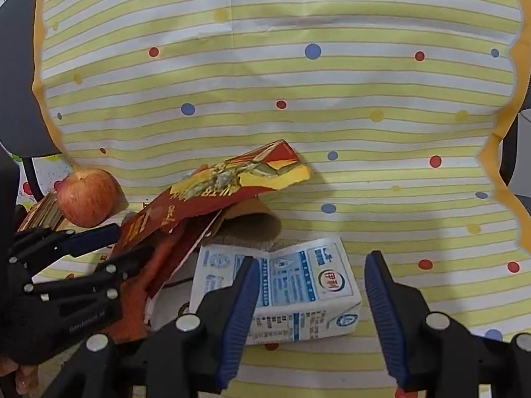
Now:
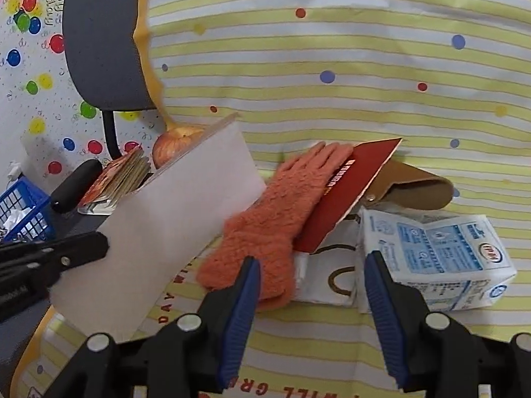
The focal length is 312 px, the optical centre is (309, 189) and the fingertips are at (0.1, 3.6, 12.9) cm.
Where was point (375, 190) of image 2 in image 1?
[214, 226]
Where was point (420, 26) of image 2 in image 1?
[268, 43]
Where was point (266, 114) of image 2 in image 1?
[144, 151]
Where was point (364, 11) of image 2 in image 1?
[210, 39]
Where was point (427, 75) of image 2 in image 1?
[284, 92]
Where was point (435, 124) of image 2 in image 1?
[306, 139]
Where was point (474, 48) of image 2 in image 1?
[332, 55]
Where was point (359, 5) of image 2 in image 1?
[205, 34]
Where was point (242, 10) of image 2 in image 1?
[107, 57]
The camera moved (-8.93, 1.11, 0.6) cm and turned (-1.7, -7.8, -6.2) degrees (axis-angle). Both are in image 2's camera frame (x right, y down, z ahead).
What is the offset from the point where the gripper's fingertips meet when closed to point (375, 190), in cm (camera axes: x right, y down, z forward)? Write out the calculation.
Same point in image 1: (214, 226)
Lens distortion: small
Corrected for the turn = (214, 226) rotated by (1.7, 7.8, 6.2) degrees = (256, 208)
Shift in x = 256 - 375 = -119 px
Pixels from centre = 256 - 309 = -53 px
Depth = (focal length · move right - pixels from centre · move ahead) / shift = (312 · (-8.93) - (-53) · 0.6) / (-119) = (-2786.16 - (-31.8)) / (-119) = -2754.36 / (-119) = 23.1 cm
Right of the camera = (x - centre x) · depth / focal length = (375 - 309) · 23.1 / 312 = 4.9 cm
Down from the camera = (y - centre y) · depth / focal length = (190 - 189) · 23.1 / 312 = 0.1 cm
From the fingertips = (right, down, depth) - fingertips = (4.9, 0.1, 23.1) - (0.1, 3.6, 12.9) = (4.8, -3.5, 10.2) cm
Would the fingertips close on that exact spot? no
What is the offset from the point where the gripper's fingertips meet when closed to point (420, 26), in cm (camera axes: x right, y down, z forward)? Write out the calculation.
Same point in image 1: (268, 43)
Lens distortion: too large to triangulate
Depth ≈ 24.8 cm
Right of the camera ≈ 10.2 cm
Down from the camera ≈ -15.1 cm
From the fingertips = (right, down, depth) - fingertips = (10.2, -15.1, 24.8) - (0.1, 3.6, 12.9) = (10.1, -18.7, 11.9) cm
Would the fingertips close on that exact spot? no
